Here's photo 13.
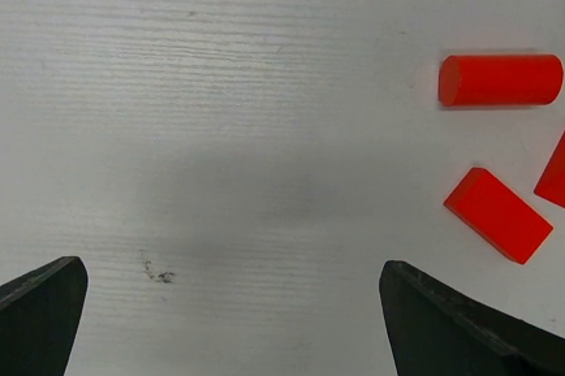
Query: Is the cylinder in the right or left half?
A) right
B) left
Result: A)
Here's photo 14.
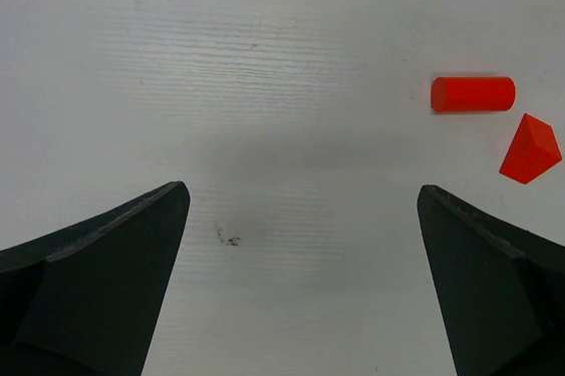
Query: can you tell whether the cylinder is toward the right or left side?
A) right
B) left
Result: A)
